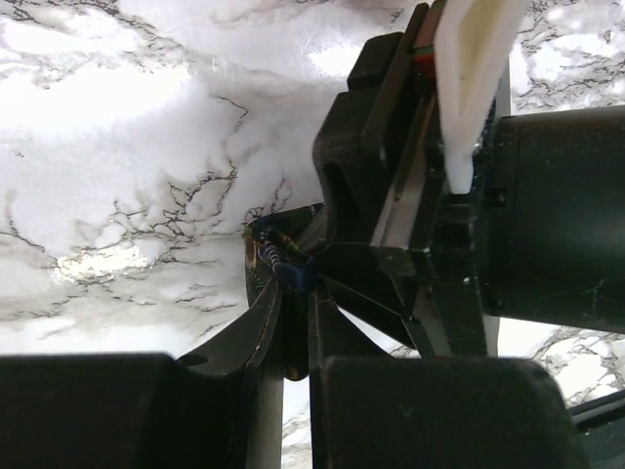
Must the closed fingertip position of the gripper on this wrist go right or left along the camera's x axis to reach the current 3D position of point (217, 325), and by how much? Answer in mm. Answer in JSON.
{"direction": "left", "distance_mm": 45}

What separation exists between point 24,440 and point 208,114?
0.512 ft

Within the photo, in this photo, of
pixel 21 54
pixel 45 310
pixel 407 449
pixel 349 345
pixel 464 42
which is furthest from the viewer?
pixel 45 310

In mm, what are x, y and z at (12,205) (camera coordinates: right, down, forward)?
(-125, -14, 157)

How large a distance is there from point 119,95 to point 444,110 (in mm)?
142

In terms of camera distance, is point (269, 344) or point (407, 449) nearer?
point (407, 449)

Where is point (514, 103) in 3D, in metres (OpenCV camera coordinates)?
(0.110, -0.075, 0.209)

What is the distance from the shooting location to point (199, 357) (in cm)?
7.5

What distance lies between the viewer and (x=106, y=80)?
153 mm

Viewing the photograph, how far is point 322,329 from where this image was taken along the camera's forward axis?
9.3 cm

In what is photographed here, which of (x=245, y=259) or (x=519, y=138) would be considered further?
(x=245, y=259)

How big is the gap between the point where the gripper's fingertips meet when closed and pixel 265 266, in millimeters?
20

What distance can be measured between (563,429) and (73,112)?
0.182 m

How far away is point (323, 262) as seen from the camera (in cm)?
15.0

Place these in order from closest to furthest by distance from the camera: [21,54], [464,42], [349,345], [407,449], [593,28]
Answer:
[407,449] < [464,42] < [349,345] < [21,54] < [593,28]

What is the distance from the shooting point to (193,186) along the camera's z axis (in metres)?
0.175

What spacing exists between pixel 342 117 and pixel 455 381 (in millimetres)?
64

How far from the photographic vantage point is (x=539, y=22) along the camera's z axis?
0.199m

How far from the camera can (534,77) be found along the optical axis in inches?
8.21

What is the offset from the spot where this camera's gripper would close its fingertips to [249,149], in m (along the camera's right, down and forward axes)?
(-0.024, -0.060, 0.028)

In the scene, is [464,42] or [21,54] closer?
[464,42]

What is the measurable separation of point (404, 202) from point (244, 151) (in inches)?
4.79

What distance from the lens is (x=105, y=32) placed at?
148mm

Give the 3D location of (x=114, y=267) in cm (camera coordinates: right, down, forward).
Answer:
(-9.3, 1.3, 17.6)

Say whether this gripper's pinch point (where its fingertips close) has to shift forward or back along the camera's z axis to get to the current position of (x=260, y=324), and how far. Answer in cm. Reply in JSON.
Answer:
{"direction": "back", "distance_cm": 5.3}

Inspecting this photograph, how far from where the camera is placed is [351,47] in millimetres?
176

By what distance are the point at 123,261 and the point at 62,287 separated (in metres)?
0.029
